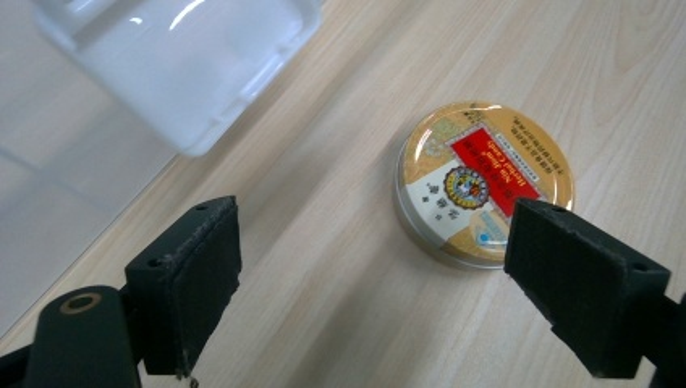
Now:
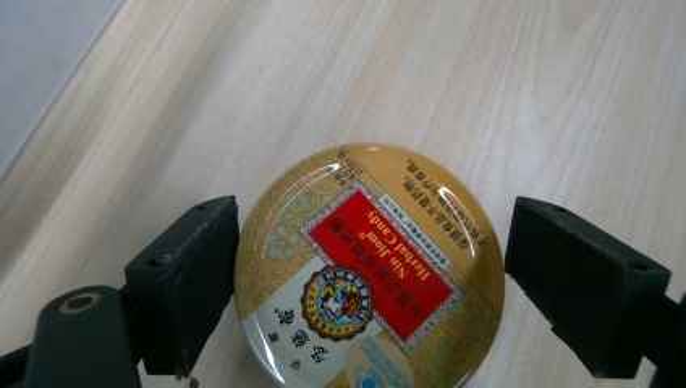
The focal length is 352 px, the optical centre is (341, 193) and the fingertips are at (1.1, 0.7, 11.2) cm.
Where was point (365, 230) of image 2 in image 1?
[485, 150]
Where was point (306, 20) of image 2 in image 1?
[438, 35]
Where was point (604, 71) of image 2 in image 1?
[645, 100]
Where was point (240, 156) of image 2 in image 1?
[388, 109]
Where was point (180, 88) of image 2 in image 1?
[351, 62]
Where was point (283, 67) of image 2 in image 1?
[421, 61]
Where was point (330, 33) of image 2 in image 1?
[454, 46]
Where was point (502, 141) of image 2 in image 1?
[568, 132]
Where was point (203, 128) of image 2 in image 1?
[363, 89]
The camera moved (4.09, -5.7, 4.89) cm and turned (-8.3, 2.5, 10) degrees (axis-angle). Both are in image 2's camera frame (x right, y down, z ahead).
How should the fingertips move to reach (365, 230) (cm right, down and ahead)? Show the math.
Same point in image 1: (485, 150)
Lens distortion: small
Corrected for the turn = (485, 150) rotated by (8.3, -2.5, -10) degrees = (458, 75)
Shift in y = 75 - 230 = -155 px
Pixels from centre = 75 - 193 = -118 px
Depth = (focal length * move down - pixels from centre * move ahead) / shift = (352 * (-5.7) - (-118) * 4.89) / (-155) = (-2006.4 - (-577.02)) / (-155) = -1429.38 / (-155) = 9.2 cm
Right of the camera = (x - centre x) * depth / focal length = (365 - 341) * 9.2 / 352 = 0.6 cm
Down from the camera = (y - centre y) * depth / focal length = (230 - 193) * 9.2 / 352 = 1.0 cm
From the fingertips = (right, down, depth) - fingertips = (0.6, 1.0, 9.2) - (1.1, 0.7, 11.2) = (-0.5, 0.3, -2.0) cm
Is that point where the fingertips would close? yes
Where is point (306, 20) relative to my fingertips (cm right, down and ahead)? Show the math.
Same point in image 1: (438, 35)
Lens distortion: small
Corrected for the turn = (438, 35) rotated by (8.3, -2.5, -10) degrees = (394, -44)
Shift in x = 394 - 306 = 88 px
Pixels from centre = 394 - 341 = 53 px
Depth = (focal length * move right - pixels from centre * move ahead) / shift = (352 * 4.09 - 53 * 4.89) / 88 = (1439.68 - 259.17) / 88 = 1180.51 / 88 = 13.4 cm
Right of the camera = (x - centre x) * depth / focal length = (306 - 341) * 13.4 / 352 = -1.3 cm
Down from the camera = (y - centre y) * depth / focal length = (20 - 193) * 13.4 / 352 = -6.6 cm
From the fingertips = (right, down, depth) - fingertips = (-1.3, -6.6, 13.4) - (1.1, 0.7, 11.2) = (-2.4, -7.3, 2.2) cm
Is that point where the fingertips would close? no
